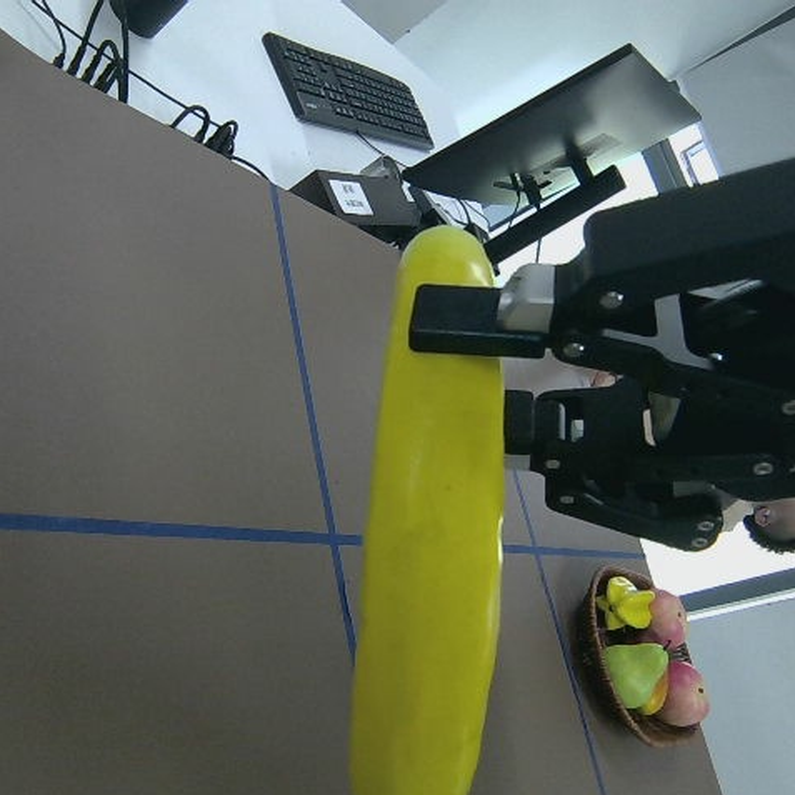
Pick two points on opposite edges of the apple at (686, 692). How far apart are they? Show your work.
Real size ≈ 7.7 cm
Edges: (679, 725), (693, 667)
Apparent size = √((693 − 679)² + (725 − 667)²) = 60 px
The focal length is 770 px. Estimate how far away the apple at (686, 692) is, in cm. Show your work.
Depth = focal length × real size / apparent size = 770 × 7.7 / 60 = 98.8 cm
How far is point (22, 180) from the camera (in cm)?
58.1
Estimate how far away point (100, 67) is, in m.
0.788
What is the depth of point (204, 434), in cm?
62.8
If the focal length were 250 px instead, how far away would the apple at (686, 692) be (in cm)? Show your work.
Depth = focal length × real size / apparent size = 250 × 7.7 / 60 = 32.1 cm
